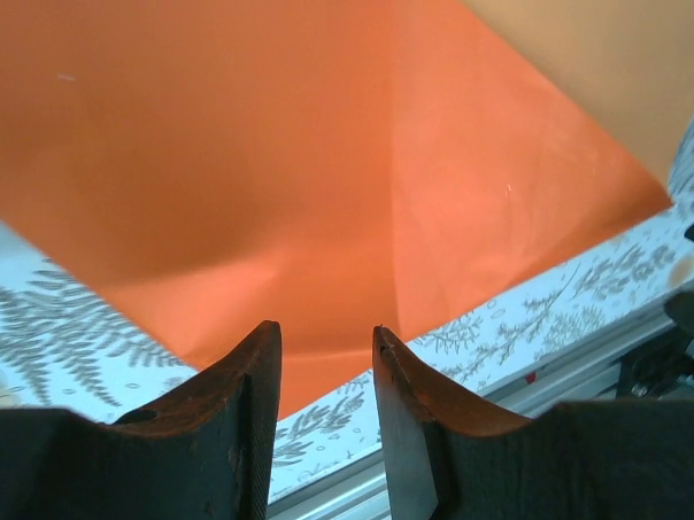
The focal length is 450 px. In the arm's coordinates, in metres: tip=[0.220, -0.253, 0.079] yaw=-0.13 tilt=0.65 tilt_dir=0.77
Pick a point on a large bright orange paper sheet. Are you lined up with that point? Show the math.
Large bright orange paper sheet: at (332, 169)
Where the gripper would land, going straight down: (262, 267)
Gap right in the picture ≈ 0.034 m
Gap up in the picture ≈ 0.043 m
Picture right, in the arm's axes = (cos(yaw), sin(yaw)) = (cos(-0.13), sin(-0.13)) = (0.992, -0.130)
Picture up, in the arm's axes = (-sin(yaw), cos(yaw)) = (0.130, 0.992)
Move = gap right × picture right + gap up × picture up = 0.034 × (0.992, -0.130) + 0.043 × (0.130, 0.992) = (0.039, 0.038) m
Target = tip + move = (0.220, -0.253) + (0.039, 0.038) = (0.259, -0.215) m
Length of the move = √(0.039² + 0.038²) = 0.054 m
Lined up (within 0.02 m)? 0.054 ≥ 0.02, so no
